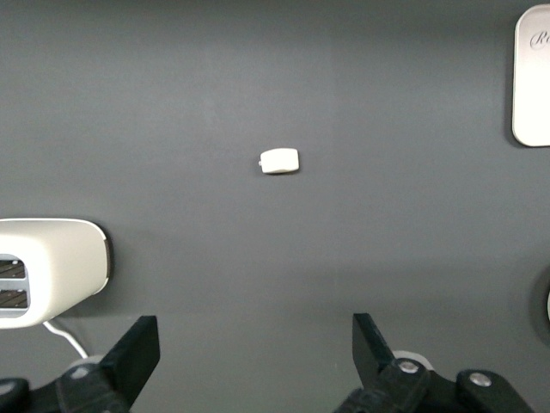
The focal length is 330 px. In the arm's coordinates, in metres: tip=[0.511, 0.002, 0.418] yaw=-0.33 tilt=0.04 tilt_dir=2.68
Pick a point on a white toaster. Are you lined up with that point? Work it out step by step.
White toaster: pixel (51, 271)
Going straight down, the gripper lands at: (280, 225)
Error right in the picture ≈ -0.309 m
Error up in the picture ≈ -0.039 m
Picture right, in the arm's axes = (cos(yaw), sin(yaw)) = (cos(-0.33), sin(-0.33)) = (0.946, -0.324)
Picture up, in the arm's axes = (-sin(yaw), cos(yaw)) = (0.324, 0.946)
Move = error right × picture right + error up × picture up = -0.309 × (0.946, -0.324) + (-0.039) × (0.324, 0.946) = (-0.305, 0.063) m
Target = tip + move = (0.511, 0.002) + (-0.305, 0.063) = (0.206, 0.065) m
Length of the move = √((-0.305)² + 0.063²) = 0.311 m
Lined up (within 0.02 m)? 0.311 ≥ 0.02, so no
